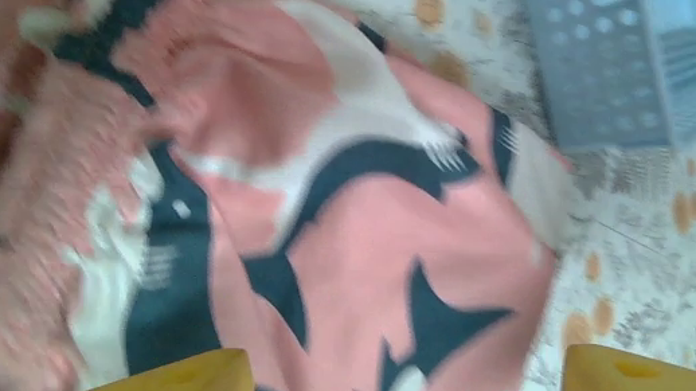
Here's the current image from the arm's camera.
Laterally, the pink cloth at pixel 370,230 lies away from the gripper tips by 1.2 cm to the left.
Aiming the tool tip at the basket at pixel 637,57 without moving forward requires 13.1 cm to the right and 0.5 cm up.
The z-distance from the camera to the pink cloth at pixel 370,230 is 18.3 cm.
